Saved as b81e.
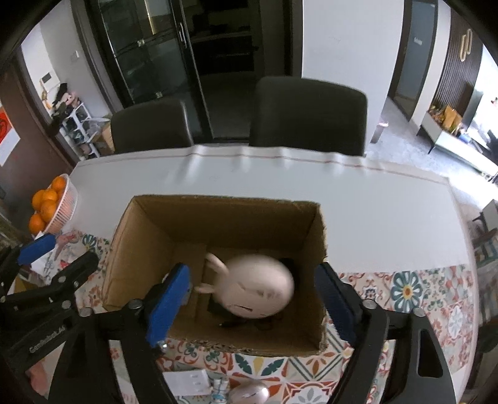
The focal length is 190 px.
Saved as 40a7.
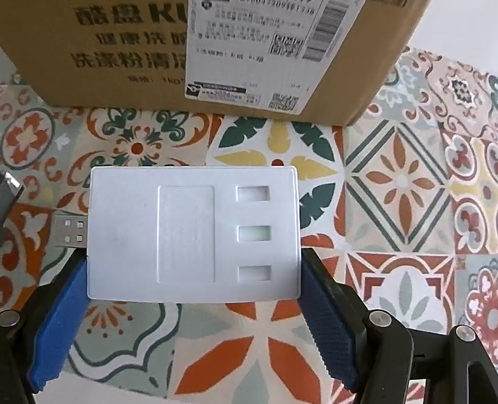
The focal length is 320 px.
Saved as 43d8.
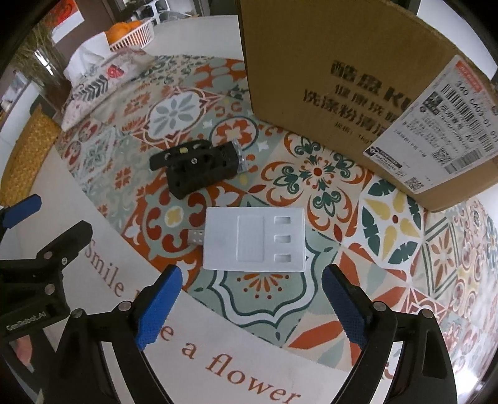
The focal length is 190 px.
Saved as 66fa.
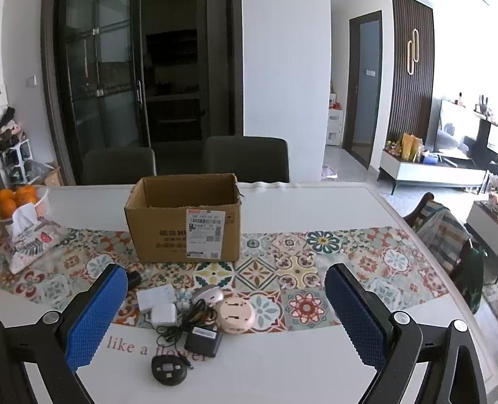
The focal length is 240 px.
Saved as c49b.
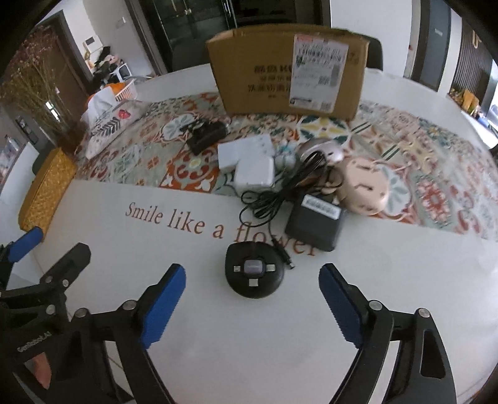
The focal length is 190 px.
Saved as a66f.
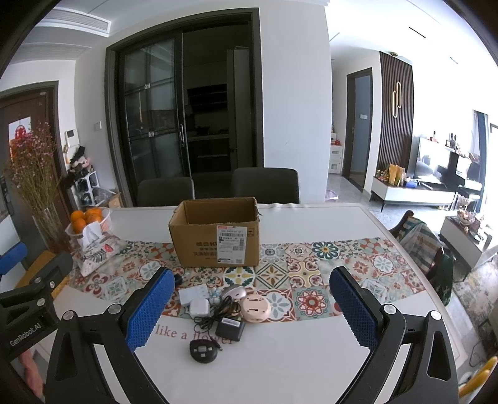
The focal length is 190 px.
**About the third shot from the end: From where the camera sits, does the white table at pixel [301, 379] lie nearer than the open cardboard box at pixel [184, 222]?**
Yes.

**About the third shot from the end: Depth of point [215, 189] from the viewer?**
Approx. 23.8in.

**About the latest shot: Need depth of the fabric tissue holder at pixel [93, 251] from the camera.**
Approx. 19.4in.

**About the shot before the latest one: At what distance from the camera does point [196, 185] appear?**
Approx. 10.1in.

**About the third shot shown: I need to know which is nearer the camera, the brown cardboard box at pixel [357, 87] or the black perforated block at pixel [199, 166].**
The brown cardboard box.

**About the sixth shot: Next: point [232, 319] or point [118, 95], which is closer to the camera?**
Point [232, 319].

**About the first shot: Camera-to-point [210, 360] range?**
Approx. 9.4in.

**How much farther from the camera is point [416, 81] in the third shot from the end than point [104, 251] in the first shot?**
70.1in.

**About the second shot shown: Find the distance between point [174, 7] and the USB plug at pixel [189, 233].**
Approx. 3.9in.

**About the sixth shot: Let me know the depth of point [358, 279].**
Approx. 18.4in.

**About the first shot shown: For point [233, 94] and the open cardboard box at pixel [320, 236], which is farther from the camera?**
Point [233, 94].

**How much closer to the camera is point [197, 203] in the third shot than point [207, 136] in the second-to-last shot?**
4.1in.

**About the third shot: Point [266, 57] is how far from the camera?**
Approx. 4.1in.

